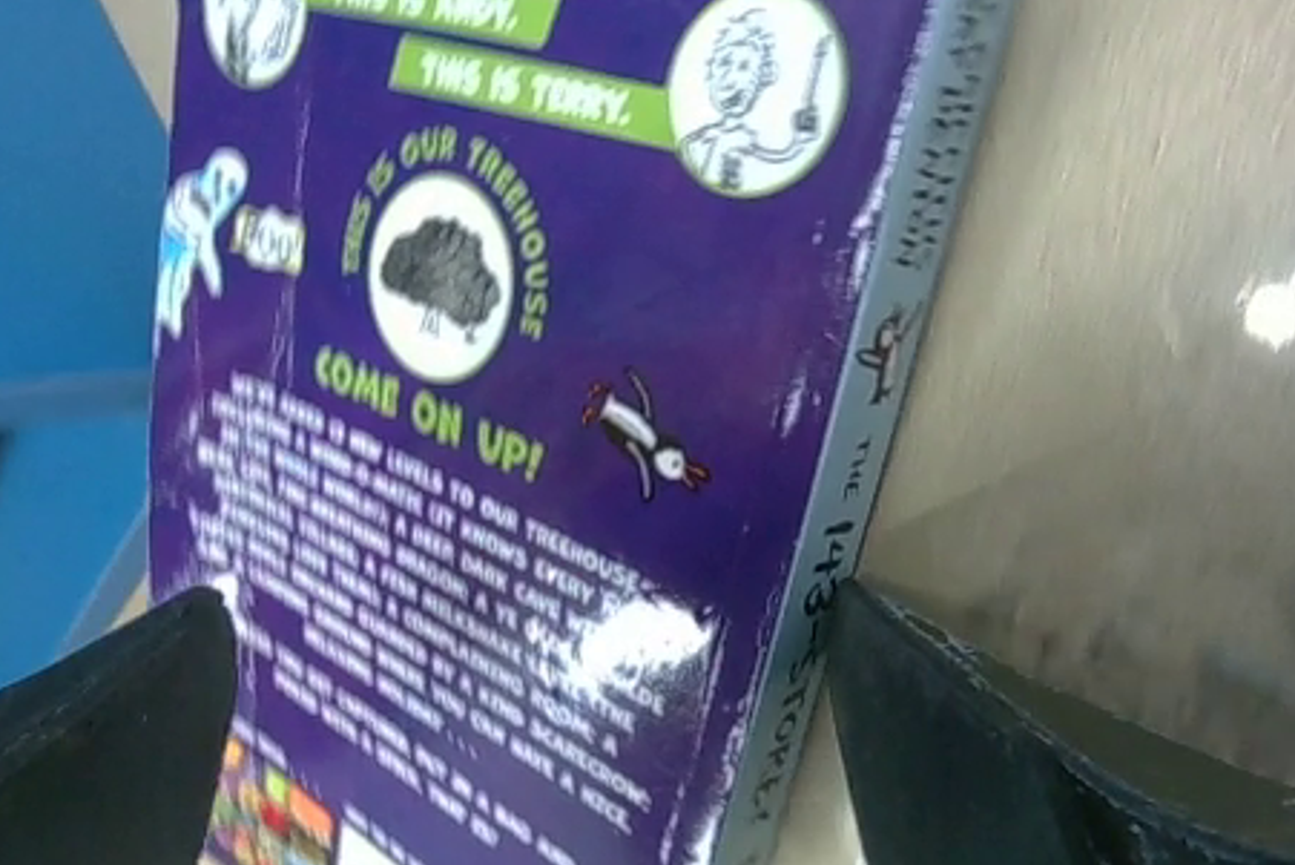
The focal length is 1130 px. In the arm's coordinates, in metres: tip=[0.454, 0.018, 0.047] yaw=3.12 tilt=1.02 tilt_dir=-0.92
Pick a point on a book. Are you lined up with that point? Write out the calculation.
Book: at (575, 139)
Spot straight below the gripper: (561, 601)
Error right in the image ≈ 0.004 m
Error up in the image ≈ 0.060 m
Image right, in the arm's axes = (cos(yaw), sin(yaw)) = (cos(3.12), sin(3.12)) = (-1.000, 0.022)
Image up, in the arm's axes = (-sin(yaw), cos(yaw)) = (-0.022, -1.000)
Move = error right × image right + error up × image up = 0.004 × (-1.000, 0.022) + 0.060 × (-0.022, -1.000) = (-0.005, -0.060) m
New position = tip + move = (0.454, 0.018) + (-0.005, -0.060) = (0.449, -0.042) m
Length of the move = √((-0.005)² + (-0.060)²) = 0.060 m
Lined up (within 0.02 m)? 0.060 ≥ 0.02, so no
